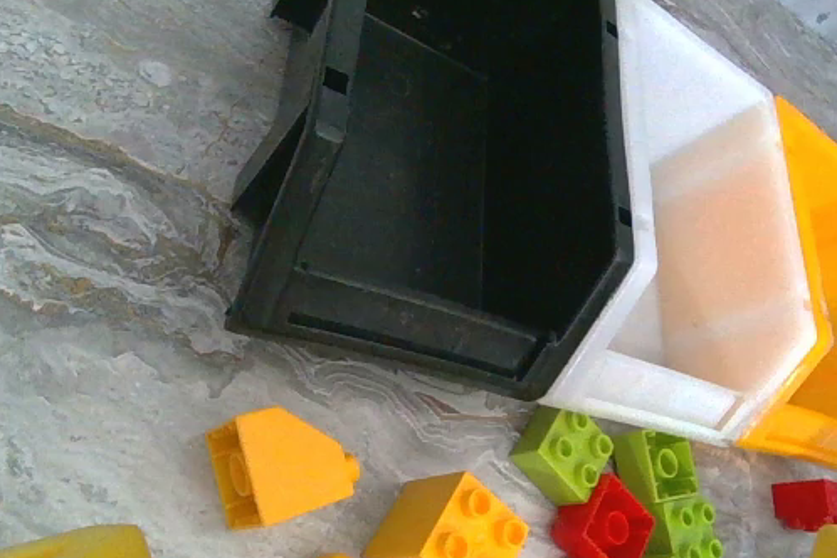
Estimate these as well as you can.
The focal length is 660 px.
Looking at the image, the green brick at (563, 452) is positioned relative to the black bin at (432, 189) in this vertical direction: down.
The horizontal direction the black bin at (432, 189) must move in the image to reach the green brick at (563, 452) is right.
